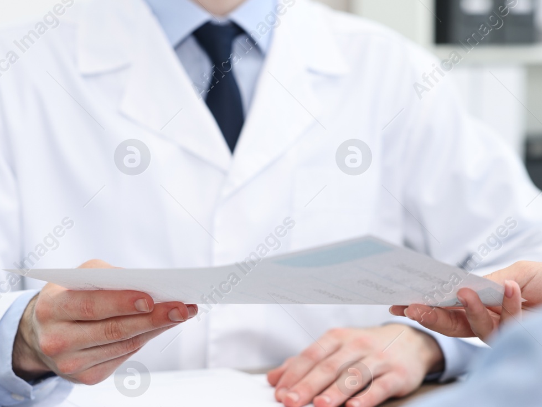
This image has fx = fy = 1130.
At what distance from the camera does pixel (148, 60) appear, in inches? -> It's roughly 50.7 in from the lens.
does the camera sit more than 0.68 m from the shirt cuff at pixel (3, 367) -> yes
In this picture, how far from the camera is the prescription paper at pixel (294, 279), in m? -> About 0.742 m from the camera.
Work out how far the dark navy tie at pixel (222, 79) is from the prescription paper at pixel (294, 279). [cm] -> Just about 61.0 cm.
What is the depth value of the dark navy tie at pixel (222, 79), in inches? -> Estimated at 51.4 in.
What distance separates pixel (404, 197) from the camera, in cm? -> It's 139.9 cm away.
